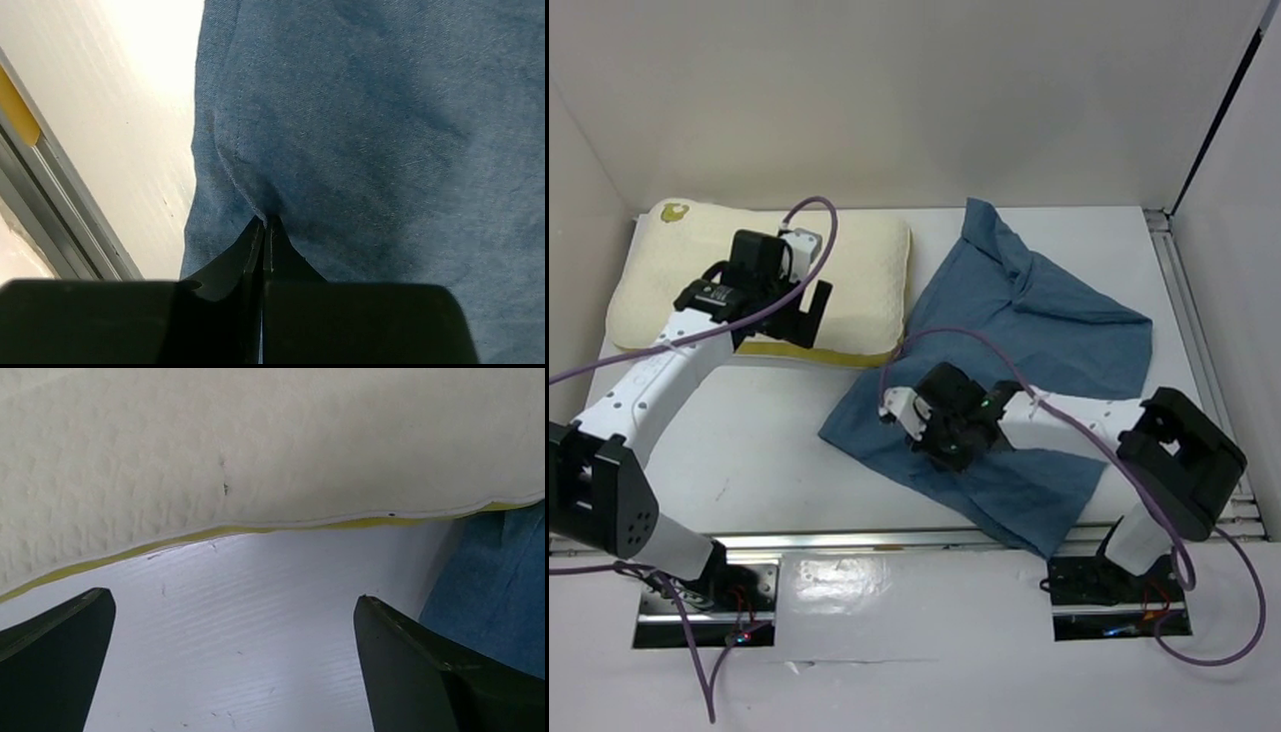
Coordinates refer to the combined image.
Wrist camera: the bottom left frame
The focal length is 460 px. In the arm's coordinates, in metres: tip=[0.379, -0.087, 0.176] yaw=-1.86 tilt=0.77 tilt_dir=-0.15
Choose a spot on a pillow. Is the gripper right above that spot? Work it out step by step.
Pillow: pixel (226, 396)
Going straight down, the gripper lands at: (274, 547)
Error right in the picture ≈ -0.015 m
Error up in the picture ≈ 0.079 m
Picture right, in the arm's axes = (cos(yaw), sin(yaw)) = (cos(-1.86), sin(-1.86)) = (-0.285, -0.958)
Picture up, in the arm's axes = (-sin(yaw), cos(yaw)) = (0.958, -0.285)
Move = error right × picture right + error up × picture up = -0.015 × (-0.285, -0.958) + 0.079 × (0.958, -0.285) = (0.080, -0.008) m
Target = tip + move = (0.379, -0.087) + (0.080, -0.008) = (0.459, -0.095) m
Distance to move = √(0.080² + (-0.008)²) = 0.080 m
Lined up (within 0.02 m)? 0.080 ≥ 0.02, so no
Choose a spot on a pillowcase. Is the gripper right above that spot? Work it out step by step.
Pillowcase: pixel (537, 593)
Going straight down, the gripper lands at: (274, 547)
Error right in the picture ≈ 0.149 m
Error up in the picture ≈ -0.018 m
Picture right, in the arm's axes = (cos(yaw), sin(yaw)) = (cos(-1.86), sin(-1.86)) = (-0.285, -0.958)
Picture up, in the arm's axes = (-sin(yaw), cos(yaw)) = (0.958, -0.285)
Move = error right × picture right + error up × picture up = 0.149 × (-0.285, -0.958) + (-0.018) × (0.958, -0.285) = (-0.060, -0.138) m
Target = tip + move = (0.379, -0.087) + (-0.060, -0.138) = (0.319, -0.225) m
Distance to move = √((-0.060)² + (-0.138)²) = 0.150 m
Lined up (within 0.02 m)? 0.150 ≥ 0.02, so no
